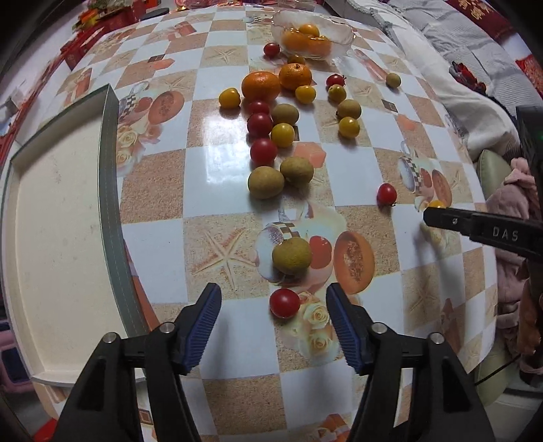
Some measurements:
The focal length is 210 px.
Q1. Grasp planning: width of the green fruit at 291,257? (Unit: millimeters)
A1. Approximately 28 millimeters.

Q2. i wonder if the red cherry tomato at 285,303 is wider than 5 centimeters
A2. No.

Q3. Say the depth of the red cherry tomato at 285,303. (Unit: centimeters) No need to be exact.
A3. Approximately 14 centimeters.

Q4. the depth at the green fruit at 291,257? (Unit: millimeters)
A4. Approximately 140 millimeters.

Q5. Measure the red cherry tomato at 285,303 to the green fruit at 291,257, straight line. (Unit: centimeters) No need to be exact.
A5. Approximately 3 centimeters.

